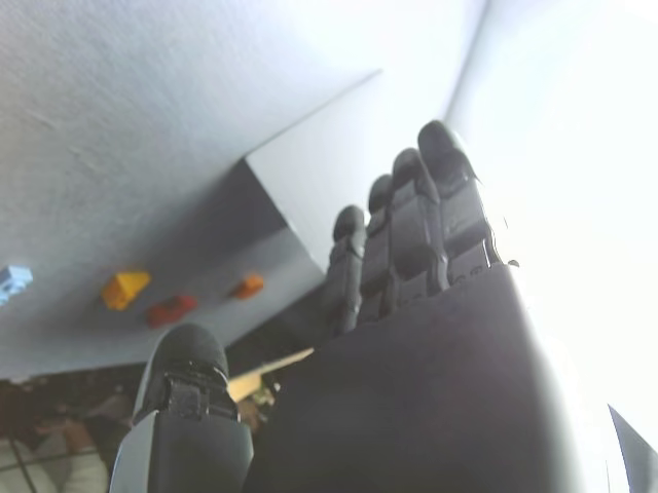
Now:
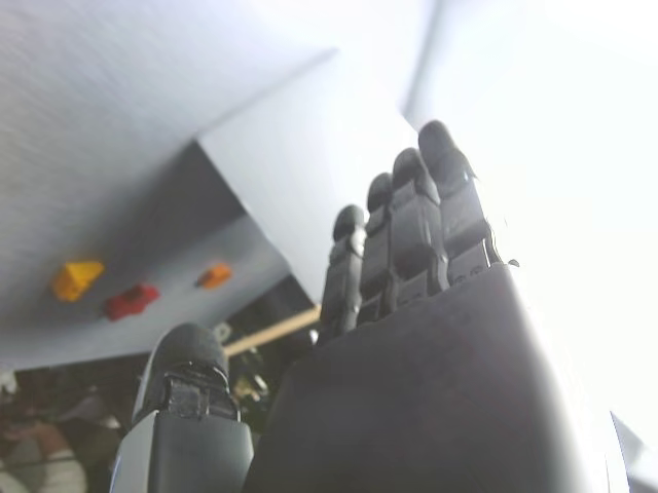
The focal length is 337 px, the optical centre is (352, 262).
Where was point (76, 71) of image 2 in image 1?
[142, 96]
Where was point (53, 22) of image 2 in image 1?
[126, 51]
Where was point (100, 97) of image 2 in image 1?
[161, 119]
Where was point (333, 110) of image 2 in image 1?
[376, 129]
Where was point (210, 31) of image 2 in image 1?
[265, 57]
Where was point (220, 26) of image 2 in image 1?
[274, 52]
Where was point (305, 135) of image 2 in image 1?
[349, 154]
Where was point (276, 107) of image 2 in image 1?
[320, 127]
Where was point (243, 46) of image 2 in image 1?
[293, 70]
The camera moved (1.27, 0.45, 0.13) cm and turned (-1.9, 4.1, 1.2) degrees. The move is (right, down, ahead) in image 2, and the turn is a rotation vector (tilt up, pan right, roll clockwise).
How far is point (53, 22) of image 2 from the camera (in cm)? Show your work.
Match in image 1: (126, 51)
Lens distortion: too large to triangulate
Depth by eye: about 14.7 cm
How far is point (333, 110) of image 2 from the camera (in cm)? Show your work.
Match in image 1: (376, 129)
Lens distortion: small
Without the rotation = (376, 129) rotated by (1.9, -4.1, -1.2) degrees = (349, 116)
Shift in x = 349 - 333 = 16 px
Pixels from centre = 349 - 352 = -3 px
Depth = (focal length * move right - pixels from centre * move ahead) / shift = (337 * 1.27 - (-3) * 0.13) / 16 = (427.99 - (-0.39)) / 16 = 428.38 / 16 = 26.8 cm
